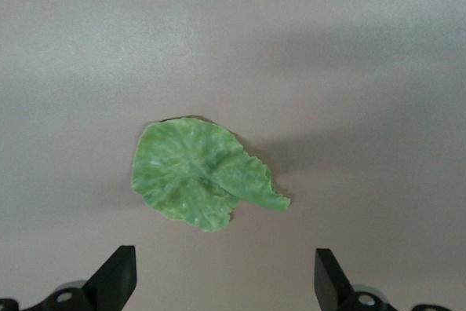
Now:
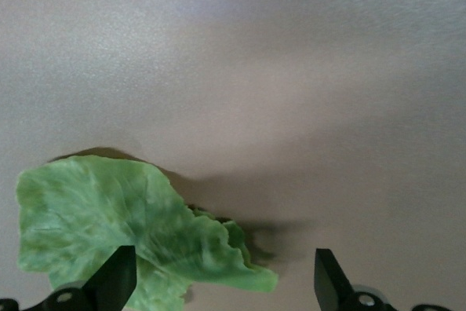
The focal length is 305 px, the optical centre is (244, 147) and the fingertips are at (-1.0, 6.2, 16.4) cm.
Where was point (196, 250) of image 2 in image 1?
[246, 179]
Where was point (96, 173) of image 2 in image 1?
[194, 128]
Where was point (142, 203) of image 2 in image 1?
[215, 150]
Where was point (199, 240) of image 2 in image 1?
[248, 172]
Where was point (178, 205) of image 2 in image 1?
[239, 150]
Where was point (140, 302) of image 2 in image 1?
[199, 218]
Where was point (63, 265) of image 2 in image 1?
[156, 189]
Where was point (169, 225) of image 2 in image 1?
[232, 161]
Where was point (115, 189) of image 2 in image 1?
[202, 140]
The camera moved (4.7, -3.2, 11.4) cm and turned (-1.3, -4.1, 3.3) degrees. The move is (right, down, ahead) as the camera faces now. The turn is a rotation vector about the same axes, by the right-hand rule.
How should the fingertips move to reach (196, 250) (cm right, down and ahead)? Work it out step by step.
In image 1: (246, 179)
Lens distortion: small
Without the rotation = (246, 179) rotated by (1.3, 4.1, -3.3) degrees = (269, 171)
Disparity in y = 171 - 250 = -79 px
Pixels from centre = 171 - 147 = 24 px
Depth = (focal length * move down - pixels from centre * move ahead) / disparity = (305 * (-3.2) - 24 * 11.4) / (-79) = (-976 - 273.6) / (-79) = -1249.6 / (-79) = 15.8 cm
Right of the camera = (x - centre x) * depth / focal length = (196 - 244) * 15.8 / 305 = -2.5 cm
Down from the camera = (y - centre y) * depth / focal length = (250 - 147) * 15.8 / 305 = 5.3 cm
Offset = (right, down, depth) - fingertips = (-2.5, 5.3, 15.8) - (-1.0, 6.2, 16.4) = (-1.5, -0.9, -0.6) cm
Between the fingers? yes
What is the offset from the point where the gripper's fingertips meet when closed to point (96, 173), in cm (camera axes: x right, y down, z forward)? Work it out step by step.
In image 1: (194, 128)
Lens distortion: small
Without the rotation = (194, 128) rotated by (1.3, 4.1, -3.3) degrees = (215, 124)
Disparity in x = 215 - 96 = 119 px
Pixels from centre = 215 - 244 = -29 px
Depth = (focal length * move right - pixels from centre * move ahead) / disparity = (305 * 4.7 - (-29) * 11.4) / 119 = (1433.5 - (-330.6)) / 119 = 1764.1 / 119 = 14.8 cm
Right of the camera = (x - centre x) * depth / focal length = (96 - 244) * 14.8 / 305 = -7.2 cm
Down from the camera = (y - centre y) * depth / focal length = (173 - 147) * 14.8 / 305 = 1.3 cm
Offset = (right, down, depth) - fingertips = (-7.2, 1.3, 14.8) - (-1.0, 6.2, 16.4) = (-6.2, -4.9, -1.6) cm
Between the fingers? no
